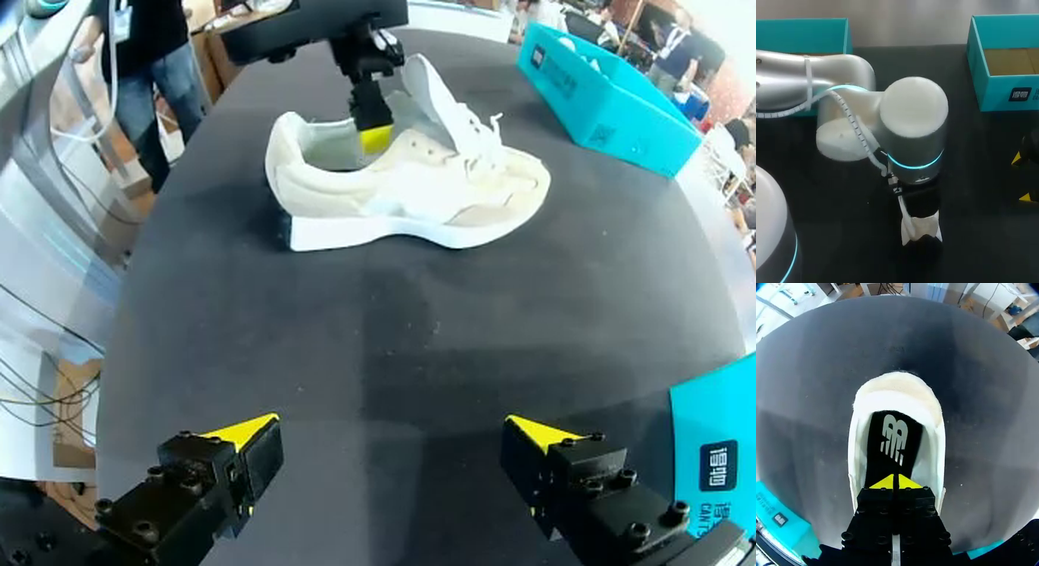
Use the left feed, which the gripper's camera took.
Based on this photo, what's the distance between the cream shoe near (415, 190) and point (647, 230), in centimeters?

About 38.8 cm

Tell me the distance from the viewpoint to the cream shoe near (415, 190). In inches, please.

About 9.8 in

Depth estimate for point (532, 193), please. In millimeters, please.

About 271 mm

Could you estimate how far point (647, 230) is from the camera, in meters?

About 0.336 m

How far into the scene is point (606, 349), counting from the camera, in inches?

About 9.9 in

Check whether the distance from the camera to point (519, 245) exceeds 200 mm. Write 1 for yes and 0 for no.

1

